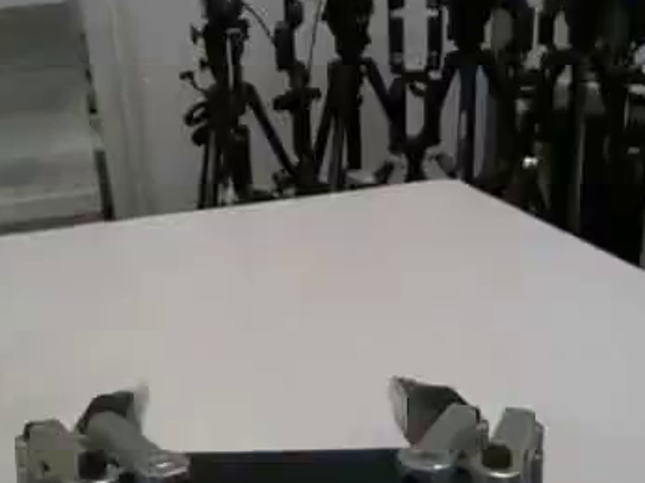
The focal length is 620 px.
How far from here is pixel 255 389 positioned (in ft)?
1.19

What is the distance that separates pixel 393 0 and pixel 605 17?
44.6 cm

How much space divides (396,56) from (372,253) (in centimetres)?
95.0

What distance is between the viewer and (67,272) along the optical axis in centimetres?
56.3

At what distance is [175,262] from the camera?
0.57 m

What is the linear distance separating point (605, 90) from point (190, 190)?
100.4 centimetres

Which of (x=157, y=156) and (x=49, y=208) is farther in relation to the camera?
(x=157, y=156)

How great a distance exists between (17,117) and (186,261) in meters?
1.03

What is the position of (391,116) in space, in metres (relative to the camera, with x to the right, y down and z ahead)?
(0.148, -0.277, 1.405)

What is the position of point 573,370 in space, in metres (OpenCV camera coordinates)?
(0.144, 0.075, 0.368)

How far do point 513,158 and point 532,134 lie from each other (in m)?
0.11

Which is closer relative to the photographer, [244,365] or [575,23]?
[244,365]

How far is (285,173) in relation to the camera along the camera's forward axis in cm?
130.3

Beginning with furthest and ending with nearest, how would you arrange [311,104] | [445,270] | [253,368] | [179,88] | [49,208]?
1. [179,88]
2. [311,104]
3. [49,208]
4. [445,270]
5. [253,368]

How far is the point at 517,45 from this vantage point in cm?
125.9

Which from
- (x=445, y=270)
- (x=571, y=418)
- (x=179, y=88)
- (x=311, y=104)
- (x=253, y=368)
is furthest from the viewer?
(x=179, y=88)

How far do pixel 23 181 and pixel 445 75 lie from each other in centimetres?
94.3

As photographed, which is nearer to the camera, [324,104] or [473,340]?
[473,340]

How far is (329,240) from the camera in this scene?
60.3 centimetres

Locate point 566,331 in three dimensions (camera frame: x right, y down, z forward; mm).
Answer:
(156, 59, 412)

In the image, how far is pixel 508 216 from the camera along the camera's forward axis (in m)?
0.64

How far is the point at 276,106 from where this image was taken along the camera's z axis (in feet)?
4.09

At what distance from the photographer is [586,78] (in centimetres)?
137.5
